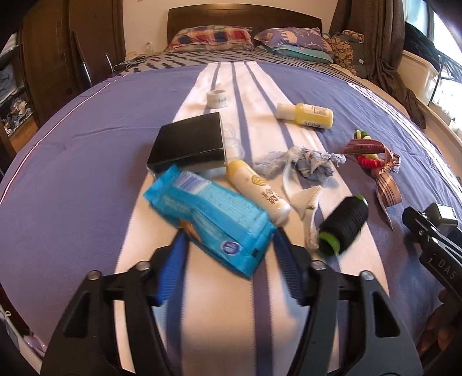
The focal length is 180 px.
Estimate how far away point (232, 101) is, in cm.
28.8
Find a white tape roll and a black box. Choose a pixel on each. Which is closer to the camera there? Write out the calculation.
White tape roll: at (217, 98), depth: about 25.8 cm
Black box: at (188, 142), depth: about 15.2 cm
Depths: 15.2 < 25.8
Answer: black box
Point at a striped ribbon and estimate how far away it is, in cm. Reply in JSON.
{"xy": [384, 173], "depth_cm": 13.4}
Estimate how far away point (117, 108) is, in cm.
29.0
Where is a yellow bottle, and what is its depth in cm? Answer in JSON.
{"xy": [306, 114], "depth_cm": 21.2}
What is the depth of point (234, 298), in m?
0.092
